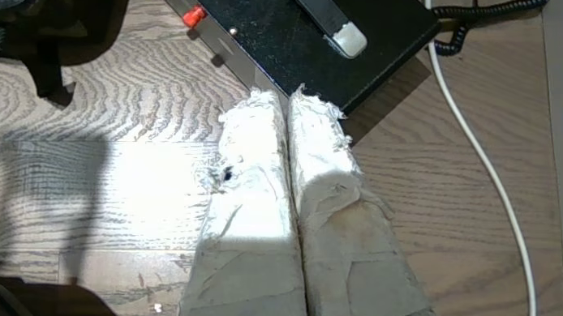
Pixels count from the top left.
Question: Is the spot at (487, 168) in front of the spot at (307, 55), as seen from the camera?
Answer: No

Question: Is the spot at (187, 17) in front of the spot at (513, 83), as seen from the camera?
Answer: Yes

Question: Is the spot at (169, 23) in front of the spot at (410, 43), as seen from the camera?
Answer: No

Question: What's the depth to the spot at (138, 271)?
Answer: 0.621 meters

Question: Judging from the image, how far is the spot at (307, 55) from the spot at (487, 168)?
Answer: 0.300 meters

Question: Length of the straight line joining the spot at (410, 43) and the spot at (169, 23)?
Answer: 0.315 meters

